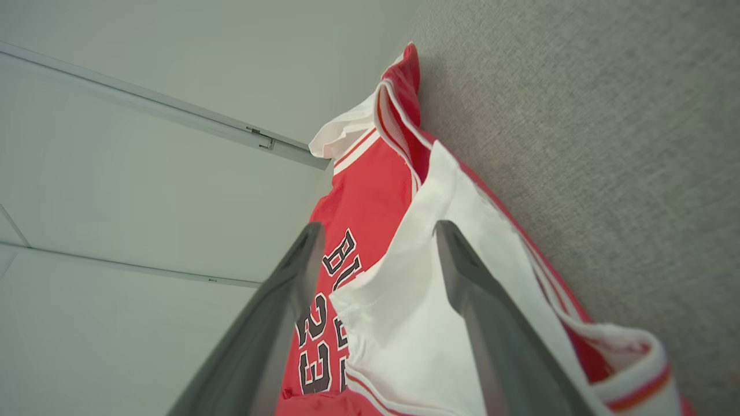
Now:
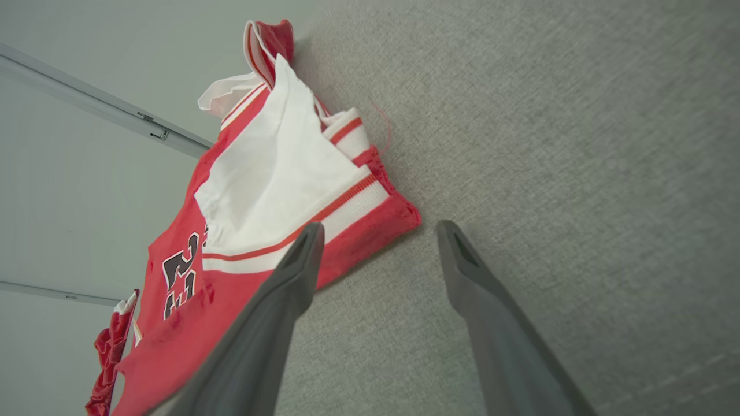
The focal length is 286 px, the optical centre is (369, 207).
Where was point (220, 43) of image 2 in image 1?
[312, 46]
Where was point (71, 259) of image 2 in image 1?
[210, 252]
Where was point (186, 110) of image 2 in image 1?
[286, 118]
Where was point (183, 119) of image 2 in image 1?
[285, 127]
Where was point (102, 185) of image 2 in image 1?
[225, 192]
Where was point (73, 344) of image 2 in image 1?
[218, 318]
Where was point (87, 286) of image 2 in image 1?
[223, 272]
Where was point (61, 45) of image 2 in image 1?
[174, 77]
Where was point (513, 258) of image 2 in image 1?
out of view
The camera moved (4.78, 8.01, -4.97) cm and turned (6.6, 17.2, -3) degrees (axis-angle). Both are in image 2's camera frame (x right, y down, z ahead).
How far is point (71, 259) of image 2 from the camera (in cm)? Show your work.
Same point in image 1: (210, 252)
Lens distortion: too large to triangulate
Depth ≈ 93.6 cm
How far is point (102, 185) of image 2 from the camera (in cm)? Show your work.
Same point in image 1: (225, 192)
Lens distortion: too large to triangulate
Depth ≈ 77.6 cm
